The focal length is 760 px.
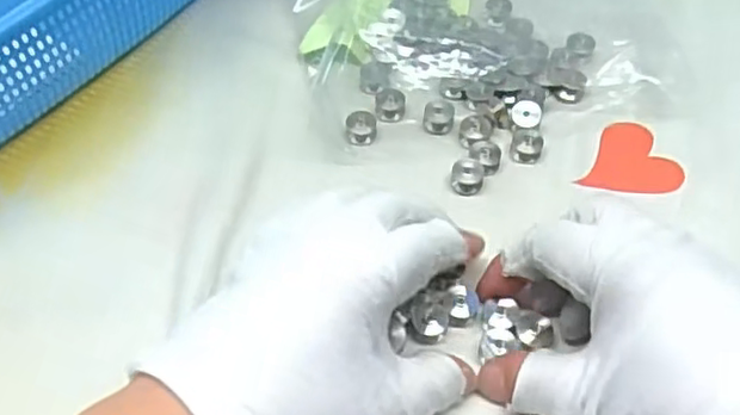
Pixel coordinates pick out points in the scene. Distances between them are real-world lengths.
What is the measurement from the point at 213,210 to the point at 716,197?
0.23 meters

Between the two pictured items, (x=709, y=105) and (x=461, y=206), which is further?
(x=709, y=105)

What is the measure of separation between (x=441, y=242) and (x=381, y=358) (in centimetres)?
5.1

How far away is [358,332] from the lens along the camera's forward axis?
0.824 ft

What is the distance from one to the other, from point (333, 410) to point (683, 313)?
0.12m

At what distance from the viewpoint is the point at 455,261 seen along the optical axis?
292mm

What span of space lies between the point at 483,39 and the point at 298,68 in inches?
3.79

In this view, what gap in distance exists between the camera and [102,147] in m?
0.37

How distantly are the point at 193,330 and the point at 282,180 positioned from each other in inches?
4.21

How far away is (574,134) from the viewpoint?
1.207 feet

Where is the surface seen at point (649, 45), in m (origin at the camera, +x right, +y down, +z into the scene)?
(0.146, -0.085, 0.397)

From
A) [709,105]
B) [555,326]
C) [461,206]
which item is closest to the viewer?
[555,326]

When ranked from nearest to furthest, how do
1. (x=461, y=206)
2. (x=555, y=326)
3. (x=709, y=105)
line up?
(x=555, y=326) → (x=461, y=206) → (x=709, y=105)

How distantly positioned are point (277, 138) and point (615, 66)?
0.17m

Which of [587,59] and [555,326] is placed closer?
[555,326]

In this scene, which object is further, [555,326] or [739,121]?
[739,121]

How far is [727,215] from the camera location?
34.0 centimetres

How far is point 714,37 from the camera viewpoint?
0.40 metres

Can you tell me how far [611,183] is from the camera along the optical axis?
351 millimetres

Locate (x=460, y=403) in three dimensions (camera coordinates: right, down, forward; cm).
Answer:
(3.5, 7.5, 29.2)

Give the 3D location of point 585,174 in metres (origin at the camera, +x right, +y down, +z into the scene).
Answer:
(0.101, -0.015, 0.354)

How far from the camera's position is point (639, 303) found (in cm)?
24.8

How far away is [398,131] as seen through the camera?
373 millimetres
